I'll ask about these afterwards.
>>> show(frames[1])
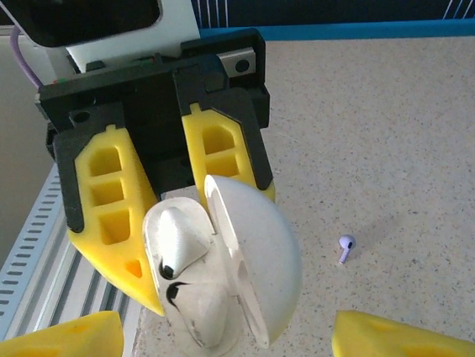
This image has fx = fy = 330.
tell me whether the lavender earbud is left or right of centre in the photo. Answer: right
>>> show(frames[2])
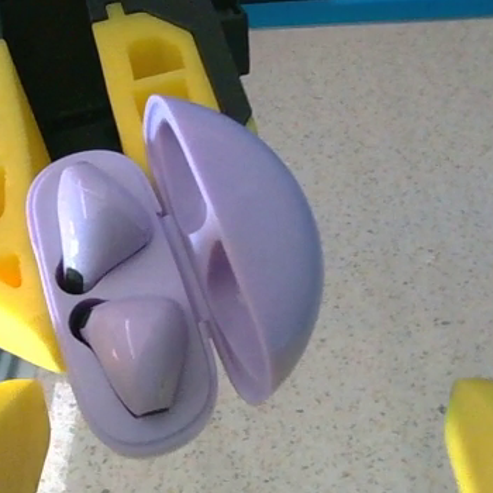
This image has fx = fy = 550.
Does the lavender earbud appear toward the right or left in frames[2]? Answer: left
